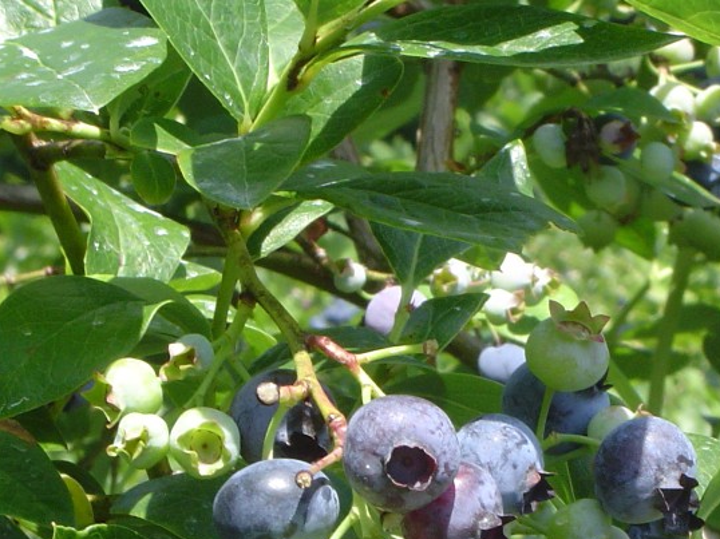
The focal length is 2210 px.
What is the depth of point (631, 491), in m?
0.28
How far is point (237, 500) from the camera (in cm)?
26.4
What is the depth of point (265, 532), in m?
0.26
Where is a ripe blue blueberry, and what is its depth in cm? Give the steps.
Position in the image: (273, 508)
Endpoints: (214, 520), (337, 495)
Size in pixels = √((337 − 214)² + (520 − 495)²) = 126 px
Actual size ≈ 1.5 cm
Depth = focal length × actual size / size in pixels = 2210 × 1.5 / 126 = 26.3 cm
